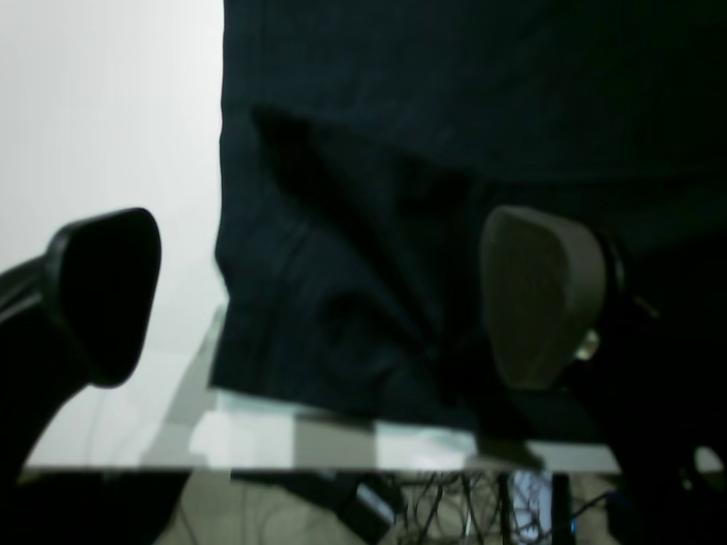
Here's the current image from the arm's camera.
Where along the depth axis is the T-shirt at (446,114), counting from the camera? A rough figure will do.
The camera is 19 centimeters from the T-shirt at (446,114).
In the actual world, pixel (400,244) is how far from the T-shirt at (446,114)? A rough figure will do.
Looks like 6 centimeters.
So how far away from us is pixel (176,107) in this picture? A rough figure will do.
I'd say 20 centimeters.
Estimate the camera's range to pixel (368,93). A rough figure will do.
That's 19 centimeters.
